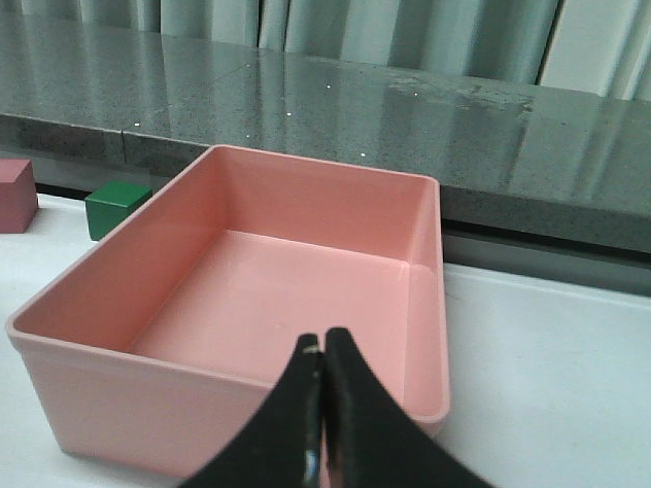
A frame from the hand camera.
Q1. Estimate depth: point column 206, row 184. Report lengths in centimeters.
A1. 51.2cm

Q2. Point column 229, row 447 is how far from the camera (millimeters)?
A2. 72mm

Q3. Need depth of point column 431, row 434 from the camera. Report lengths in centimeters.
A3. 25.6cm

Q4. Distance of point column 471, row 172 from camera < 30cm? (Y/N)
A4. N

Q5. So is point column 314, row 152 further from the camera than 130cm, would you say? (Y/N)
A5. N

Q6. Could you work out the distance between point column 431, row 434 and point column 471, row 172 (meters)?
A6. 0.383m

